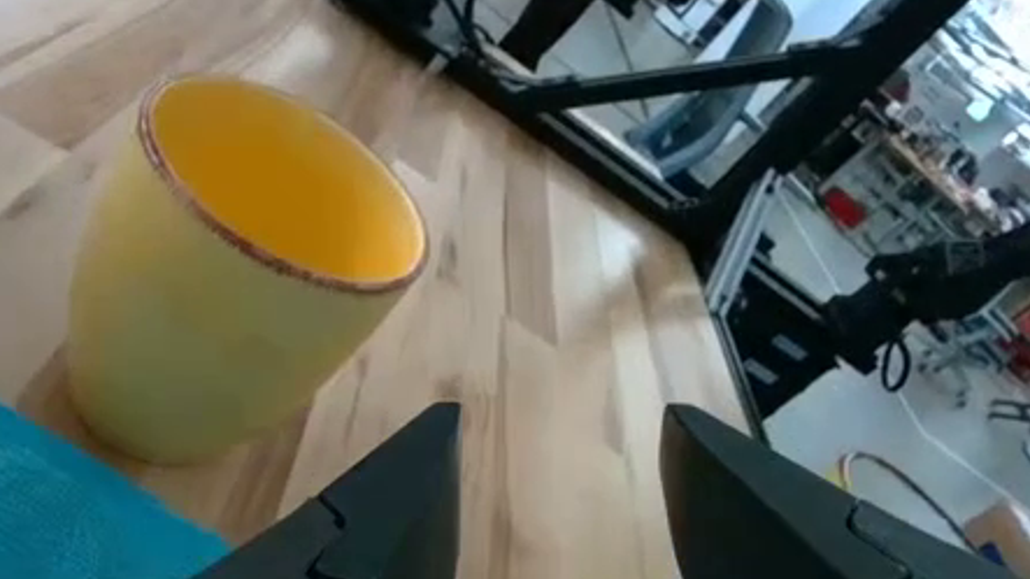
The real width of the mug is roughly 3.1 in.
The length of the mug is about 4.9 in.
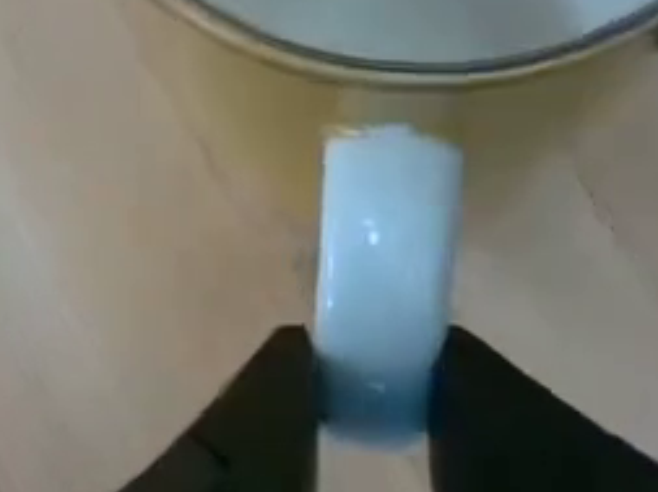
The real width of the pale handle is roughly 0.6 in.
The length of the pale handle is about 1.4 in.
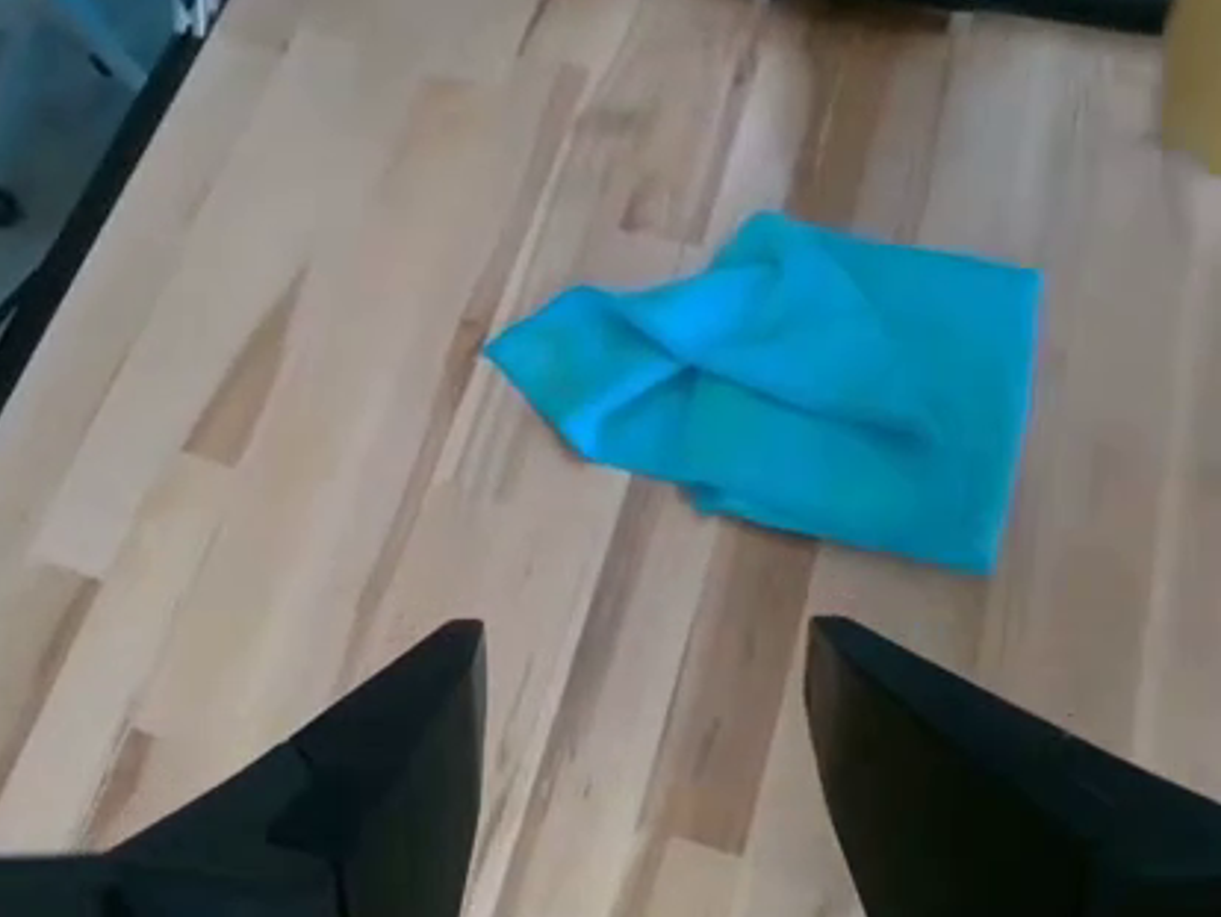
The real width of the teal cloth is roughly 5.5 in.
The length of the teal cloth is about 9.0 in.
